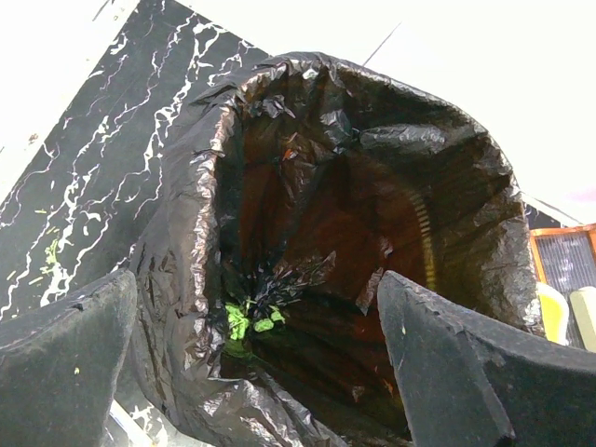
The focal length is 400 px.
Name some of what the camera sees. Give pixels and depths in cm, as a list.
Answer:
- bin bag (359, 178): 39.0 cm

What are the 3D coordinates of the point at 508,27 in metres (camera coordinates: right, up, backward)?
(0.273, 0.255, -0.546)

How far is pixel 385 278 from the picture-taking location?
14.5 cm

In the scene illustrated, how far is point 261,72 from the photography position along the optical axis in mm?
257

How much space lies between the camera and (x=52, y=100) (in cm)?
49.5

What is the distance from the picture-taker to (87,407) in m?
0.101

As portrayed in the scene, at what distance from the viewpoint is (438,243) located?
1.231 feet

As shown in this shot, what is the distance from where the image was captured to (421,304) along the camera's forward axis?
11.2 cm

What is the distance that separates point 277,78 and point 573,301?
720 mm

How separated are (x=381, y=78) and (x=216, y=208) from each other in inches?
6.33

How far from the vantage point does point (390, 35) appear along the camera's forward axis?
23.55 inches

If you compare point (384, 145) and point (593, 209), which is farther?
point (593, 209)

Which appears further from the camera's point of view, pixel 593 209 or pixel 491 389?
pixel 593 209

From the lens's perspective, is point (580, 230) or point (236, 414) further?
point (580, 230)

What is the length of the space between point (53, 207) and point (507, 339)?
501 mm

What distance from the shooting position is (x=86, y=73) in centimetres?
52.0

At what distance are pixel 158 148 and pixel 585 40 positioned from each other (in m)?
0.565

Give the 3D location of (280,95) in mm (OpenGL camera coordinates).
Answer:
(-13, 90, -283)
